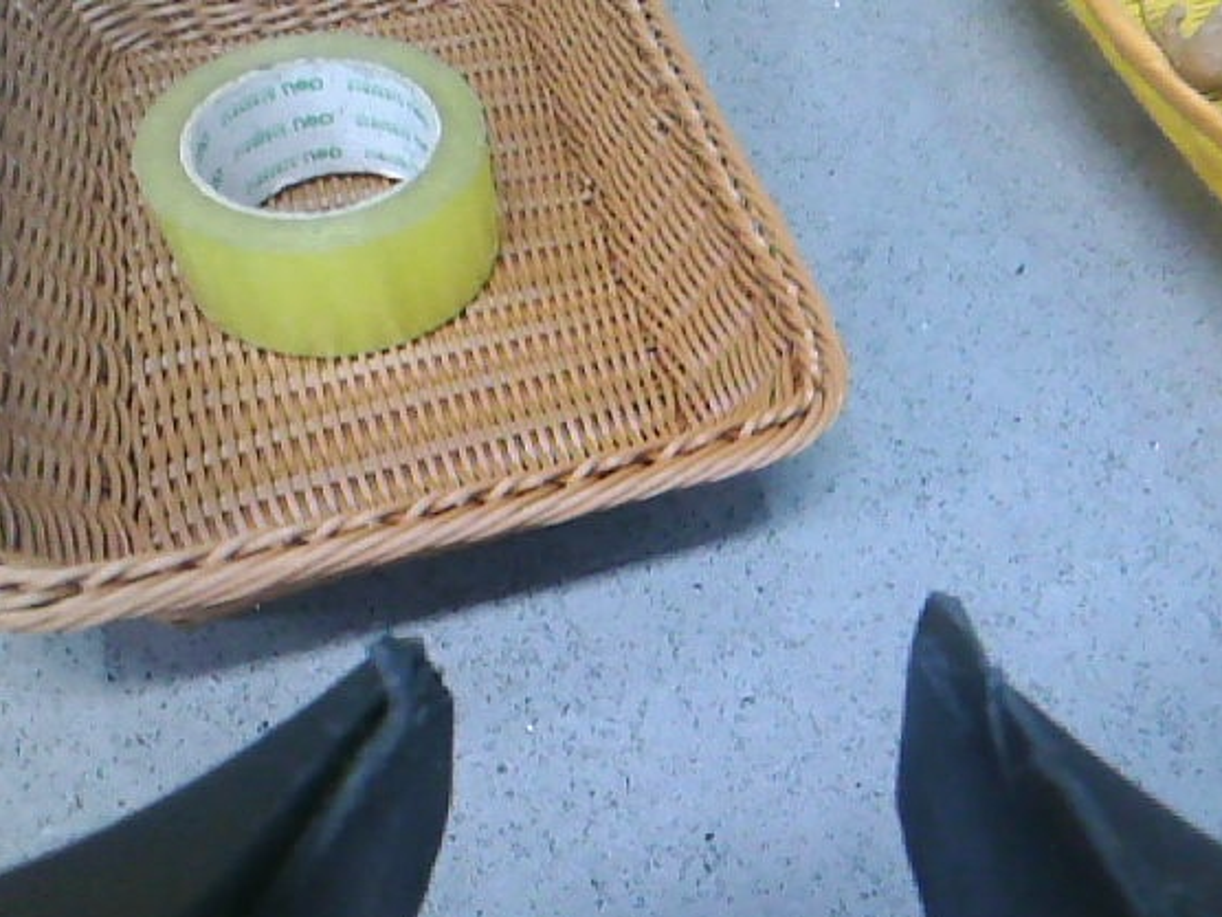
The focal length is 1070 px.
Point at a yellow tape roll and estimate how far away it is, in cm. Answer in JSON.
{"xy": [363, 275], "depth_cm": 34.0}
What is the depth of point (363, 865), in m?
0.091
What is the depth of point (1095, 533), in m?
0.359
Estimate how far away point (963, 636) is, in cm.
11.2
